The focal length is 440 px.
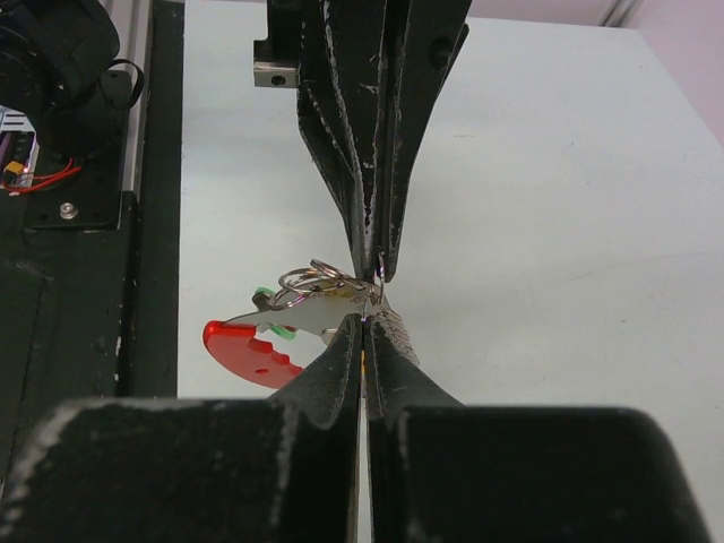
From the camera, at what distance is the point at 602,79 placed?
0.61 meters

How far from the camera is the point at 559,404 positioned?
14.83 inches

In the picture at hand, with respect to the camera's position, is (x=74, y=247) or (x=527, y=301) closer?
(x=74, y=247)

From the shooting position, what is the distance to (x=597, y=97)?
590 mm

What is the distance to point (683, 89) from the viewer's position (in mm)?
609

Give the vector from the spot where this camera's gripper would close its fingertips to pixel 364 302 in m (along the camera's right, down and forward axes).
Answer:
(0.000, -0.005, 0.043)

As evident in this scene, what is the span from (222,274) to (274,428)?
0.37m

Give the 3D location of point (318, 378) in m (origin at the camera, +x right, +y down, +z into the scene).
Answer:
(-0.010, 0.021, 0.091)

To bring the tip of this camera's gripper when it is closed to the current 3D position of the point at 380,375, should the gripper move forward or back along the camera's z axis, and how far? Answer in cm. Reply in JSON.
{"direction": "back", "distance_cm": 5.7}

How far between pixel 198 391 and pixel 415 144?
0.850 feet

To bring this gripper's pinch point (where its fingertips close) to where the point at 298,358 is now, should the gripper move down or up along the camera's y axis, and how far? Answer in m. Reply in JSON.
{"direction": "down", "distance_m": 0.051}

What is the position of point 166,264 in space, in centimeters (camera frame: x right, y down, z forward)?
(-17.4, -0.9, 38.3)

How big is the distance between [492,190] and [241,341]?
0.35 m

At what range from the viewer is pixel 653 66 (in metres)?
0.65

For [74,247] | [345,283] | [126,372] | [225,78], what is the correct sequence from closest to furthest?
[345,283], [126,372], [74,247], [225,78]

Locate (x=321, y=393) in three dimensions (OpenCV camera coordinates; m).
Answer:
(-0.008, 0.022, 0.083)

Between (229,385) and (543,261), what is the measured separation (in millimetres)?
319

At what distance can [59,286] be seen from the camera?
35.2 centimetres

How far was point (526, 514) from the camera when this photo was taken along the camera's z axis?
30 mm

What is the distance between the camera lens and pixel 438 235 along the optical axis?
44.2cm

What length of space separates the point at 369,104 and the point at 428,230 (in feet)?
0.99

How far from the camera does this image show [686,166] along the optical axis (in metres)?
0.55

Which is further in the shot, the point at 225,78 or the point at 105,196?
the point at 225,78

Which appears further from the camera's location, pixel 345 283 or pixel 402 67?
pixel 345 283

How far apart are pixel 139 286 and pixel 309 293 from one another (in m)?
0.24

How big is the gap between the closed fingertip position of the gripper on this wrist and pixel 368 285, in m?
0.04

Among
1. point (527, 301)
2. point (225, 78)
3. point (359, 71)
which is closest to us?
point (359, 71)
